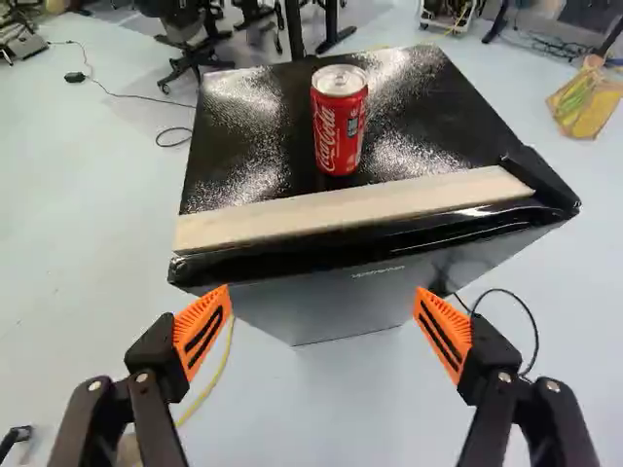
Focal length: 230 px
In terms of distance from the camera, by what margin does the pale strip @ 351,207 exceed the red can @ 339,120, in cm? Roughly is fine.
5 cm farther.
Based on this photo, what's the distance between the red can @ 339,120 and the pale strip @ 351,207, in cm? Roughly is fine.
Close to 10 cm.
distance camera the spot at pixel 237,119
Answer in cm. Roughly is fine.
The depth is 38 cm.
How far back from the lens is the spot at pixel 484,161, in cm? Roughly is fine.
I'd estimate 31 cm.
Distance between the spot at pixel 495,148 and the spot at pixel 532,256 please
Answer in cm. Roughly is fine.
110 cm or so.
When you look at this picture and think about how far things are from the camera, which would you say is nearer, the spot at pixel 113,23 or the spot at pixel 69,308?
Should be the spot at pixel 69,308.
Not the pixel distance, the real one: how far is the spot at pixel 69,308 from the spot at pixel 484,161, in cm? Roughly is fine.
They're about 163 cm apart.
